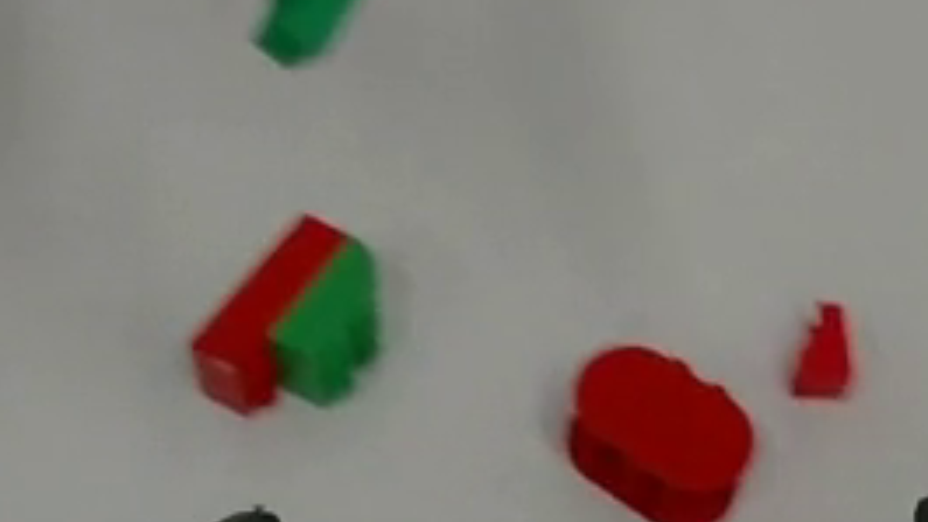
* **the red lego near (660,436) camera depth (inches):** 17.3
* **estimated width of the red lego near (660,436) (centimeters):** 6.0
